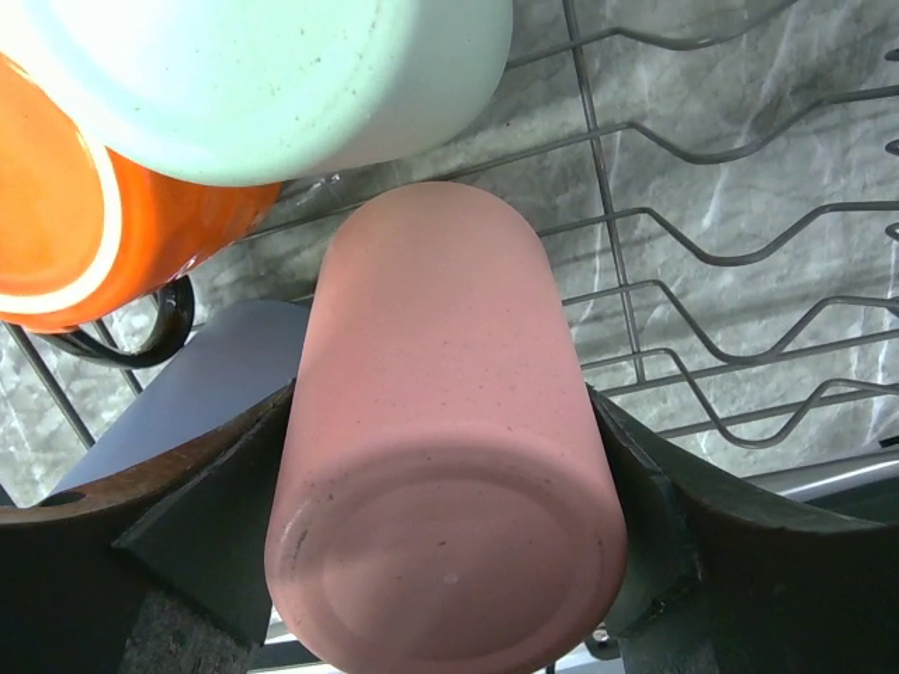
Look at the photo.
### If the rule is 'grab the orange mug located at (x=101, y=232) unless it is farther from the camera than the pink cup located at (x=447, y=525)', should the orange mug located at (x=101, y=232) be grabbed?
no

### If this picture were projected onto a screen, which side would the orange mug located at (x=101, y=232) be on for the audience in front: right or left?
left

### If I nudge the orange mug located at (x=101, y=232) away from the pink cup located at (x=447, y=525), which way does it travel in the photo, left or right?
left

